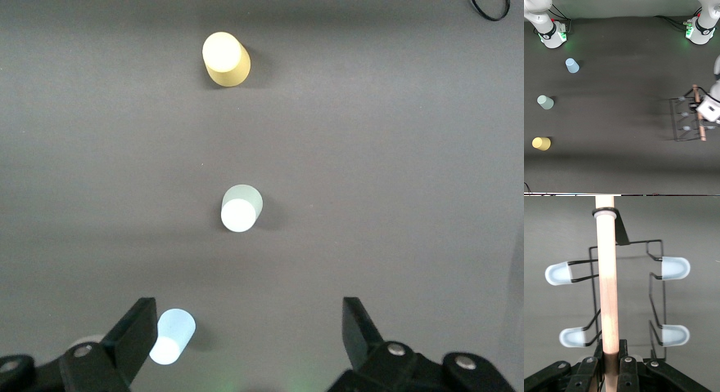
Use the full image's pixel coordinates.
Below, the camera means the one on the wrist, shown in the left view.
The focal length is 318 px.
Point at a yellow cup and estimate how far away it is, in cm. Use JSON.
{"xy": [225, 58], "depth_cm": 46.4}
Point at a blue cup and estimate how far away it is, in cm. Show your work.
Location: (172, 337)
Edge pixels: (165, 364), (181, 309)
Apparent size = sqrt((181 - 165)^2 + (364 - 309)^2) = 57 px
Physical size ≈ 10.4 cm
Depth = focal length * physical size / apparent size = 318 * 10.4 / 57 = 58.0 cm
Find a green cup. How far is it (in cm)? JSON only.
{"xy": [242, 208], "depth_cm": 49.8}
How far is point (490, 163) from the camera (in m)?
0.57
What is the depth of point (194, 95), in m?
0.56
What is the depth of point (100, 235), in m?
0.61
